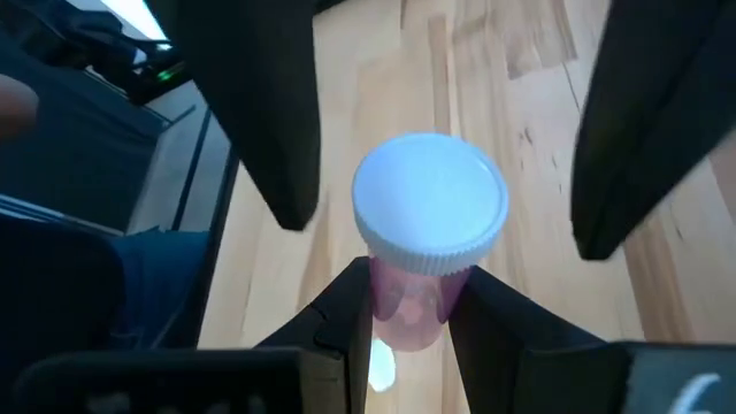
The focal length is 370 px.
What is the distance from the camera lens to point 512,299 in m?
0.077

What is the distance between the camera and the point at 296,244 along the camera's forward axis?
0.299 meters

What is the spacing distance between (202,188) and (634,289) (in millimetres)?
1994

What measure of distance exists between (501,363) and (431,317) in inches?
1.10

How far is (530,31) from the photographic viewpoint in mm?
266

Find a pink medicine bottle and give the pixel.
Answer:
[420,248]

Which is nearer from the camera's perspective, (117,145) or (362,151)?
(362,151)

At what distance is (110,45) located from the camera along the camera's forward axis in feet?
1.674

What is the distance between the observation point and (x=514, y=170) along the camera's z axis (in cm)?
23.1

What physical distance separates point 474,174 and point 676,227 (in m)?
0.171

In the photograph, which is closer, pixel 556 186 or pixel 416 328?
pixel 416 328

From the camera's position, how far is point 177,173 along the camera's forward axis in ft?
6.823

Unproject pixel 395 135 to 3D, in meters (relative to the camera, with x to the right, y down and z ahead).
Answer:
(0.015, -0.056, 0.292)

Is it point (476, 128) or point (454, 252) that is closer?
point (454, 252)

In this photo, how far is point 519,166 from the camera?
0.231 metres

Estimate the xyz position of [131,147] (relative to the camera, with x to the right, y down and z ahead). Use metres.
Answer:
(-1.417, -0.347, 2.151)

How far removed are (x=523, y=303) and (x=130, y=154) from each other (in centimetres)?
254.1

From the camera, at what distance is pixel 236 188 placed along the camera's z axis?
1.208ft
